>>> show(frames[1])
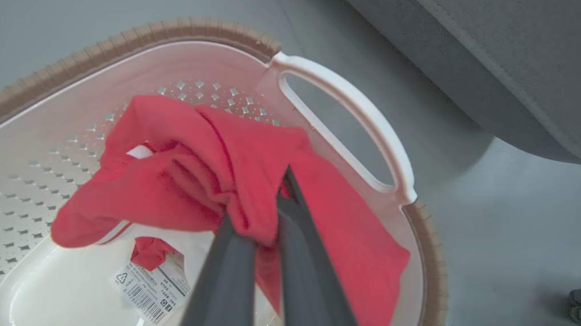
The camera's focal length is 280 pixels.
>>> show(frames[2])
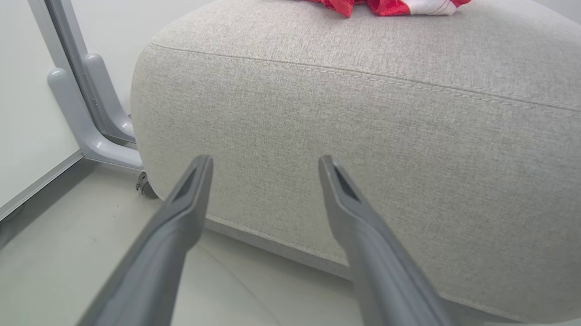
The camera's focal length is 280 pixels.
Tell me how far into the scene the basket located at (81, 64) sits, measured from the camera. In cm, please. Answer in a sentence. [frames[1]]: The basket located at (81, 64) has a depth from the camera of 13.9 centimeters.
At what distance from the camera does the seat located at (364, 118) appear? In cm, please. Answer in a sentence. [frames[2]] Seen from the camera, the seat located at (364, 118) lies at a depth of 22.9 centimeters.
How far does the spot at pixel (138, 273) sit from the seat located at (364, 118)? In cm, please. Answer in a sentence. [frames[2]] The distance separating the seat located at (364, 118) and the spot at pixel (138, 273) is roughly 20.2 centimeters.
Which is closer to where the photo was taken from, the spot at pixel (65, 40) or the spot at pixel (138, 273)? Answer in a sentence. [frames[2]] Between the spot at pixel (65, 40) and the spot at pixel (138, 273), the lens is nearest to the spot at pixel (138, 273).
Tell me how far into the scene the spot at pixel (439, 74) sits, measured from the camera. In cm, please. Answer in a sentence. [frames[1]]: The spot at pixel (439, 74) sits 30.9 centimeters from the camera.
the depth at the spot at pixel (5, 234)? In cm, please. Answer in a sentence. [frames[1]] By my estimate, the spot at pixel (5, 234) is 19.5 centimeters from the camera.
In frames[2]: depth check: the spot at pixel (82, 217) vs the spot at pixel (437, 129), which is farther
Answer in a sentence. Of the spot at pixel (82, 217) and the spot at pixel (437, 129), the more distant from the viewpoint is the spot at pixel (82, 217).
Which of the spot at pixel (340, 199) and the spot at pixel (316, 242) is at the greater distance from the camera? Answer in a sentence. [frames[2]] Of the spot at pixel (340, 199) and the spot at pixel (316, 242), the one with the larger depth is the spot at pixel (316, 242).
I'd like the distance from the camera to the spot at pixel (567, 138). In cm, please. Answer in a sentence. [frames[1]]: In camera coordinates, the spot at pixel (567, 138) has a depth of 26.0 centimeters.
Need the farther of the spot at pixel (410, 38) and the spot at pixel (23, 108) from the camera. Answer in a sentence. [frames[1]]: Between the spot at pixel (410, 38) and the spot at pixel (23, 108), the one lying at greater depth is the spot at pixel (410, 38).
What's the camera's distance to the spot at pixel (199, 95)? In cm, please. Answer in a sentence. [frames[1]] In camera coordinates, the spot at pixel (199, 95) has a depth of 20.2 centimeters.
